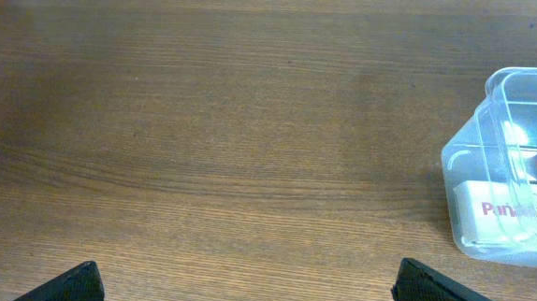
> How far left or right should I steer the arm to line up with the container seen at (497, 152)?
The lateral move that lines the hand up with the container seen at (497, 152) is 180 millimetres right.
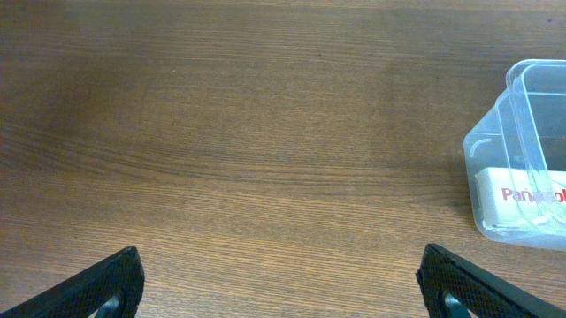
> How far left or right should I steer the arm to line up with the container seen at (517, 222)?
The lateral move that lines the hand up with the container seen at (517, 222) is 201 millimetres right.
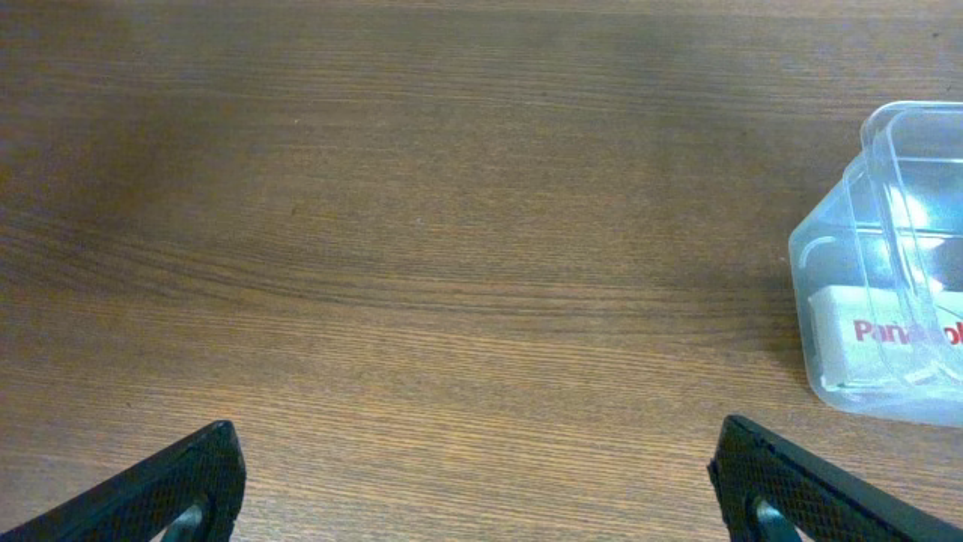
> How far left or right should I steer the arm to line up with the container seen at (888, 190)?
The lateral move that lines the hand up with the container seen at (888, 190) is 179 millimetres right.
